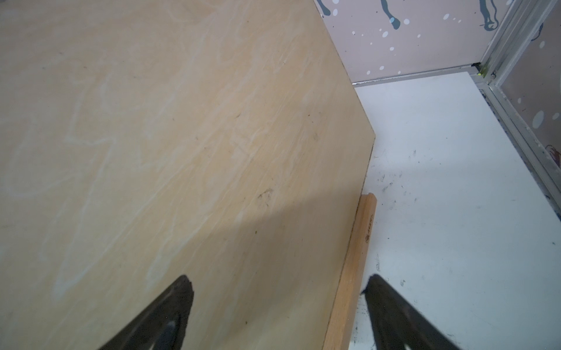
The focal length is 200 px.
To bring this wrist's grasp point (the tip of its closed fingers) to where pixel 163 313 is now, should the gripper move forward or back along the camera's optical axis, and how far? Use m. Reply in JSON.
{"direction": "back", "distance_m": 0.022}

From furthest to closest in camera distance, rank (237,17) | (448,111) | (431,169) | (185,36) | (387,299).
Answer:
(448,111), (431,169), (237,17), (185,36), (387,299)

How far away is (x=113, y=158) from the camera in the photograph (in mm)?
92

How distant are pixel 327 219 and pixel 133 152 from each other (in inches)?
7.21

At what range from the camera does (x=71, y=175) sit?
8.3cm

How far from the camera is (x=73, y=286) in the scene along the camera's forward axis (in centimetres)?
8.2

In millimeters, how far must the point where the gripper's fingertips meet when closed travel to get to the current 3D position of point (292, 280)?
90

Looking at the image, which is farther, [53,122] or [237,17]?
[237,17]

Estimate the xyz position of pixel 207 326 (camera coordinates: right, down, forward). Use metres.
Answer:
(-0.044, 0.088, 0.120)

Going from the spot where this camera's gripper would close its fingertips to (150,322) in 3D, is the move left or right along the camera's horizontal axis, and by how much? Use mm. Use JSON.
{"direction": "left", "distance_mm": 44}

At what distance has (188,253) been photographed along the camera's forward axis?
0.375ft

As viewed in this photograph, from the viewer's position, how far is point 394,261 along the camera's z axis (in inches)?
10.64

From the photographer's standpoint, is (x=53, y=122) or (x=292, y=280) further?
(x=292, y=280)

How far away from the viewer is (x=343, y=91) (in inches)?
9.75

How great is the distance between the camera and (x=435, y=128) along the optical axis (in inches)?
14.08

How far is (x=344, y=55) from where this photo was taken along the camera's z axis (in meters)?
0.461

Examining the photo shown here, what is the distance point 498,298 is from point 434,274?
62 millimetres

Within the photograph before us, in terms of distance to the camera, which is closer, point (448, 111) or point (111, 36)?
point (111, 36)

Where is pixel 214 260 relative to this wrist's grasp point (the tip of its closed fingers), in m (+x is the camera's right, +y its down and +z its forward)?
(-0.042, 0.002, 0.030)

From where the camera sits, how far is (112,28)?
9.4 cm

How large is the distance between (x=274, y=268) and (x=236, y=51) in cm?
15.8

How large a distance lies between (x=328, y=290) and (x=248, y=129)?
0.182m

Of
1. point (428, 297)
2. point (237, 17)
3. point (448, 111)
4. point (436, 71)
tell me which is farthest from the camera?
point (436, 71)

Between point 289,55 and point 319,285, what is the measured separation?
0.213m

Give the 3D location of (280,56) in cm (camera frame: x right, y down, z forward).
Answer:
(0.2, -9.5, 17.3)

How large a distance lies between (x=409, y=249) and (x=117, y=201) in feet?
1.073

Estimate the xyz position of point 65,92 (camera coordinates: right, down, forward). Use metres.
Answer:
(-0.090, -0.032, 0.082)
